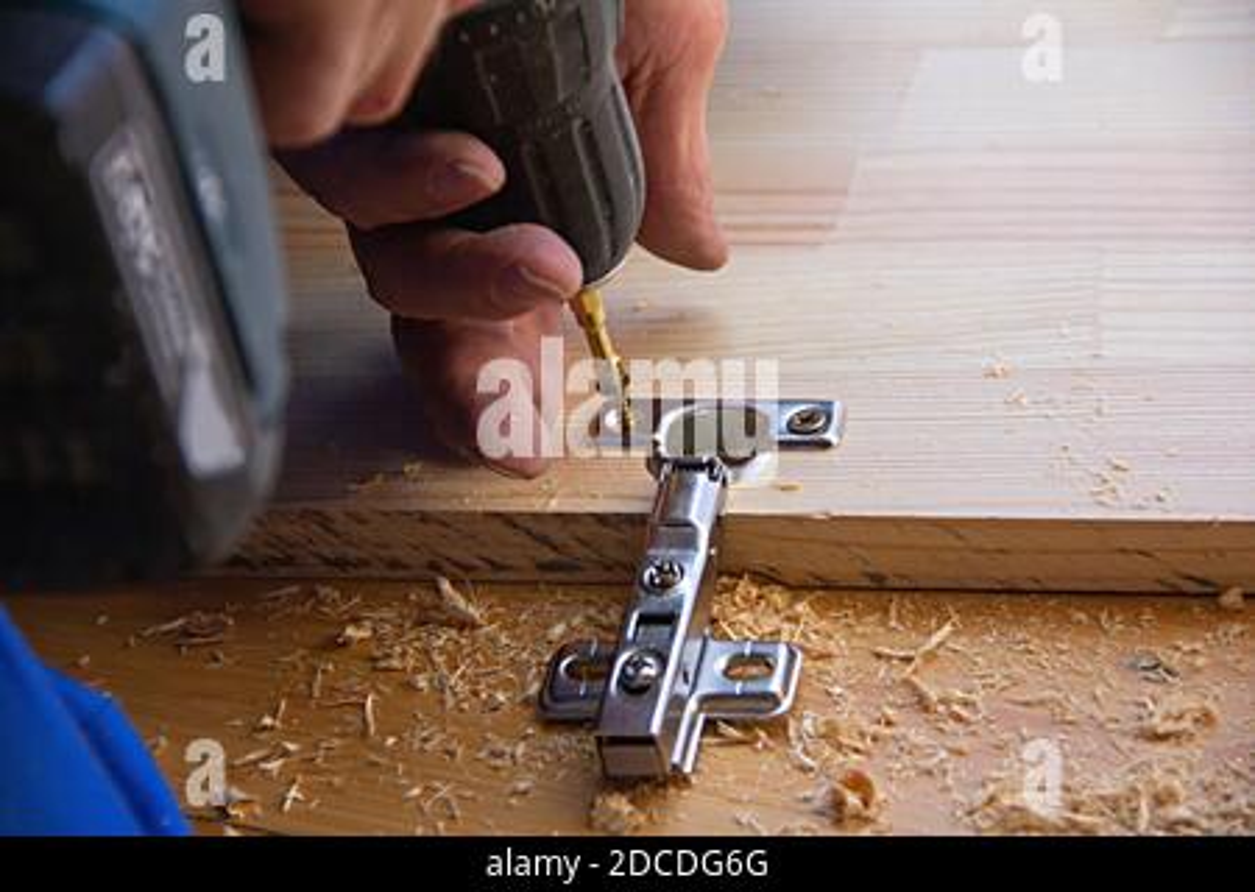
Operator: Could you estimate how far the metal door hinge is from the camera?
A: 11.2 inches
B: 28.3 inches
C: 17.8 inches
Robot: B
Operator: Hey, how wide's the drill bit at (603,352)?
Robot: 0.2 inches
